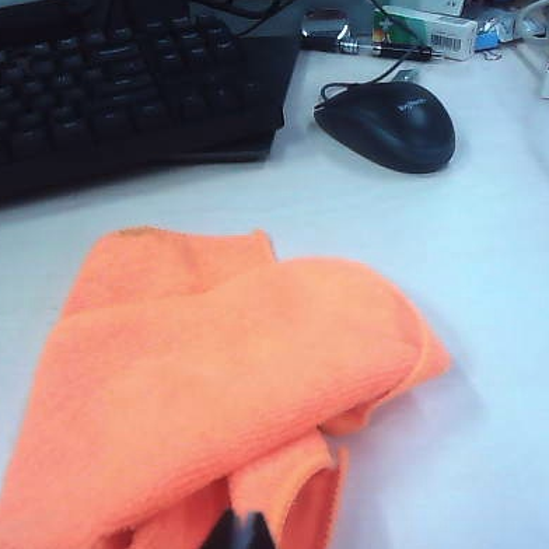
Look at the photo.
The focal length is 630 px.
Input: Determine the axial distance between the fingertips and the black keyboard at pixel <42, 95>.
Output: 33.9cm
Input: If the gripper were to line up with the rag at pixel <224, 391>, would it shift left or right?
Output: left
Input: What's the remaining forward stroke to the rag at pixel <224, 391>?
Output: 11.0cm
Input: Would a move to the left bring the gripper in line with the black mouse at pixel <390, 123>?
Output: no
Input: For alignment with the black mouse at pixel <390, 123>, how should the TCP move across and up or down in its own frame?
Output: right 5.9cm, down 3.5cm
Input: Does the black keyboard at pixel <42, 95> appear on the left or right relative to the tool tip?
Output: left
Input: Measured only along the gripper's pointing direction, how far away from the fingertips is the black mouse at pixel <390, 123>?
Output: 32.1cm
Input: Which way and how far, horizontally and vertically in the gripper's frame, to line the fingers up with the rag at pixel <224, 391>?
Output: left 2.0cm, down 6.9cm
